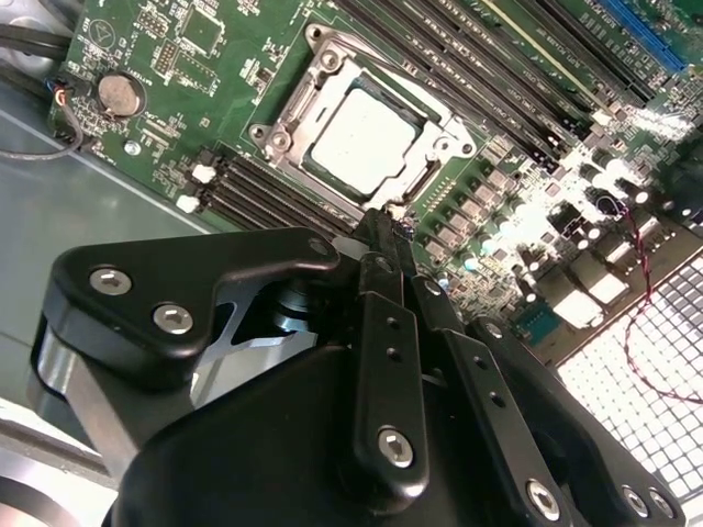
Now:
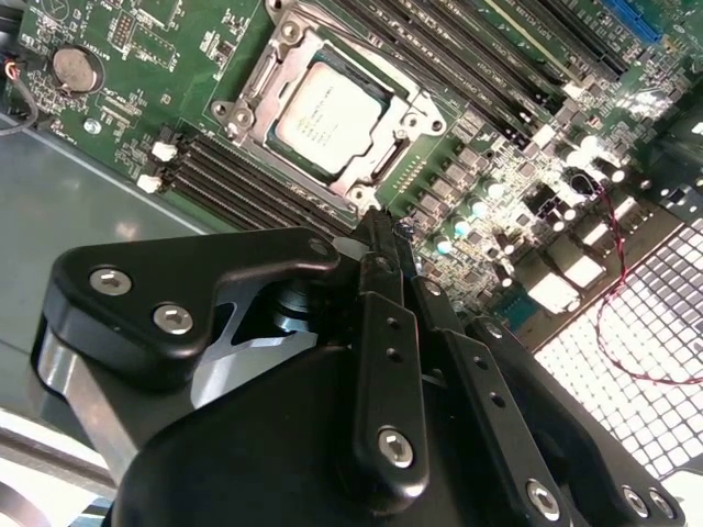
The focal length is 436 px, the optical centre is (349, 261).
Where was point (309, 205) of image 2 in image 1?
[340, 224]
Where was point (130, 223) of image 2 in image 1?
hidden
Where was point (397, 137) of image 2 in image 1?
[428, 160]
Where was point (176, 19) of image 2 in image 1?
[218, 47]
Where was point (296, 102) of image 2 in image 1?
[332, 126]
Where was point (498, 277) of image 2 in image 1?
[521, 292]
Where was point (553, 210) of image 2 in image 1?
[577, 229]
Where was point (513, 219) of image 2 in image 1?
[538, 236]
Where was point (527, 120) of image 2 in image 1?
[555, 144]
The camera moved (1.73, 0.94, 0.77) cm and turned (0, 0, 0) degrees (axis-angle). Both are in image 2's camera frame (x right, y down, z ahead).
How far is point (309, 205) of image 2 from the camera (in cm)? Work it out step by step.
Same point in image 1: (340, 224)
Lens distortion: small
Corrected for the turn = (340, 224) rotated by (0, 0, 0) degrees = (340, 224)
Shift in x = 340 - 309 = 31 px
Pixels from centre = 340 - 349 = -9 px
Depth = (focal length * move right - pixels from centre * move ahead) / shift = (436 * 1.73 - (-9) * 0.77) / 31 = (754.28 - (-6.93)) / 31 = 761.21 / 31 = 24.6 cm
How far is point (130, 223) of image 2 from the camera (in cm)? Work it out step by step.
Same point in image 1: hidden, so can't triangulate
Depth ≈ 24.6 cm
